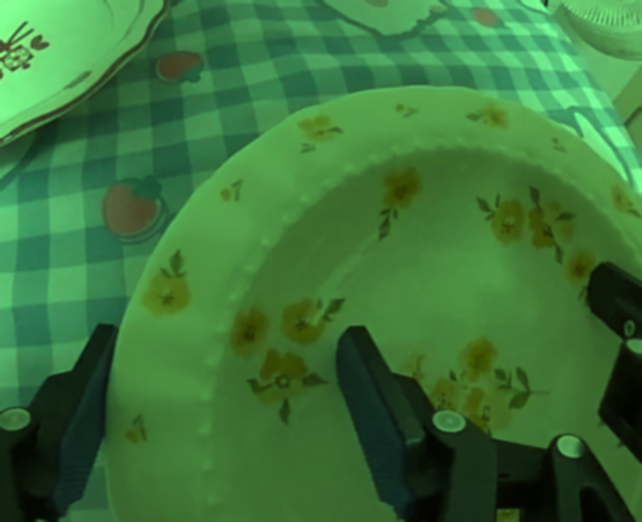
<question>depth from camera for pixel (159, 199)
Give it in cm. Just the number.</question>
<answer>15.8</answer>
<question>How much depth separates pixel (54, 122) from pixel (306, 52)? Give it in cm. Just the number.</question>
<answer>3.4</answer>
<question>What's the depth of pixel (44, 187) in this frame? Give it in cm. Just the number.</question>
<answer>15.2</answer>
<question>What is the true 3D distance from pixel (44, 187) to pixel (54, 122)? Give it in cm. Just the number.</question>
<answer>3.5</answer>
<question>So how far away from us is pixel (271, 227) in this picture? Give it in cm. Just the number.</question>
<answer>11.5</answer>
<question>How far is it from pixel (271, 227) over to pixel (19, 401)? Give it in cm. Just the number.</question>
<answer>10.7</answer>
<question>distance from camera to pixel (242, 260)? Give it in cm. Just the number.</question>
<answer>11.0</answer>
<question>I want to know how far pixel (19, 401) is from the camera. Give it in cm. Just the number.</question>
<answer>12.3</answer>
